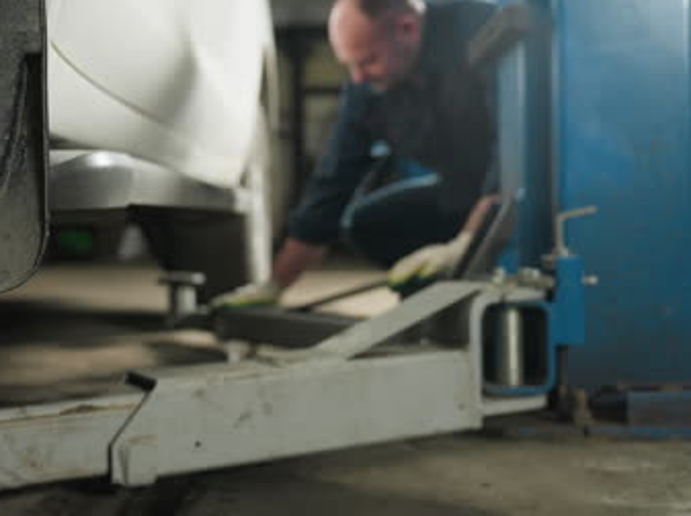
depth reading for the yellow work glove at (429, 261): 2.36 m
